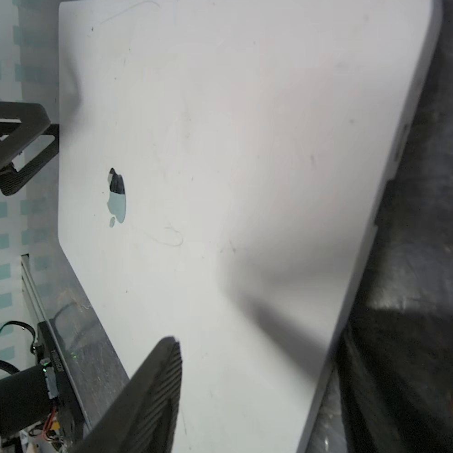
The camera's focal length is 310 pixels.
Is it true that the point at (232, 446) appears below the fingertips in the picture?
Yep
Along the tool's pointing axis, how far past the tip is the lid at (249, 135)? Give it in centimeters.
3.7 centimeters
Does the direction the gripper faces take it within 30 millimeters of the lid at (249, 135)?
Nope
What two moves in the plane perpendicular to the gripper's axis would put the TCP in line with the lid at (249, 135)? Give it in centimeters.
Left 0.2 centimeters; up 5.6 centimeters
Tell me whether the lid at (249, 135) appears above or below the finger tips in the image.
Above
